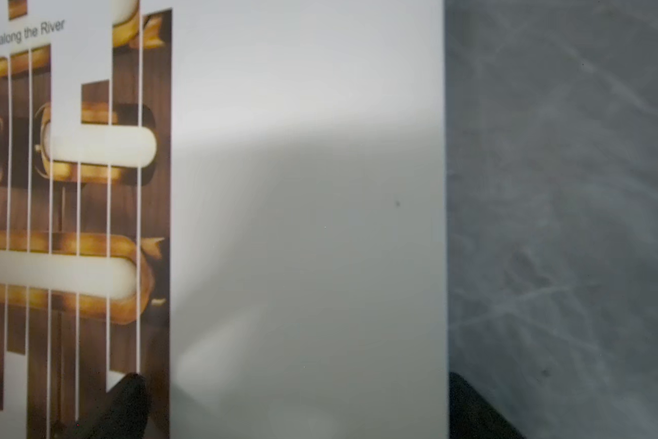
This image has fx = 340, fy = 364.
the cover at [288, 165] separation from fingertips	0.058m
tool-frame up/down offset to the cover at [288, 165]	up 0.054m
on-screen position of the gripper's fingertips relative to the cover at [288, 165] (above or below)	below
